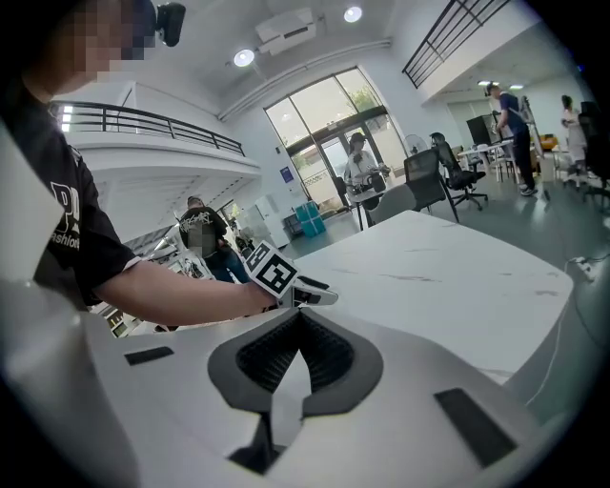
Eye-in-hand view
> What is the Euclidean distance between the surface at (311, 111) and the surface at (285, 166), in m?
2.04m
> So how far away from us is the surface at (214, 175) in this picture, in m?
2.72m
> Tell me the distance from the viewpoint to the surface at (268, 203). (in m)
4.37m
> which is deeper the surface at (285, 166) or the surface at (182, 193)
The surface at (285, 166)
> If I'm looking through this camera, how far away is the surface at (316, 142), in m?
4.01m
> does the camera sit more than 5m from the surface at (230, 155)
Return a boolean.
False
